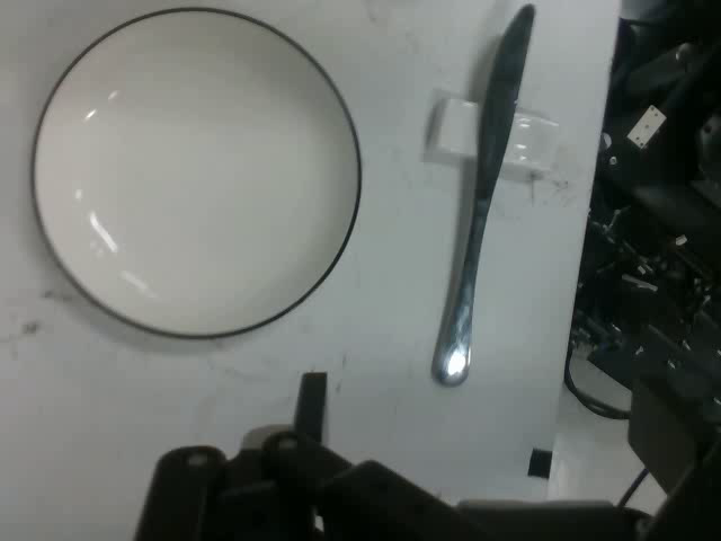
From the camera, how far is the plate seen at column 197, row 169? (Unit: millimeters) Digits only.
399
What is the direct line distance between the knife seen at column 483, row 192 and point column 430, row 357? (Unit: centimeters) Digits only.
10.7
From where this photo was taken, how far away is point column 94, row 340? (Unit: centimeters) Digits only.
40.3
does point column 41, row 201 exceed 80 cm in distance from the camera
no
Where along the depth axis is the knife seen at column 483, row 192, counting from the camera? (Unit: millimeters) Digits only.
412
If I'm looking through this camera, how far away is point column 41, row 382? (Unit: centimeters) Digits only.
40.1
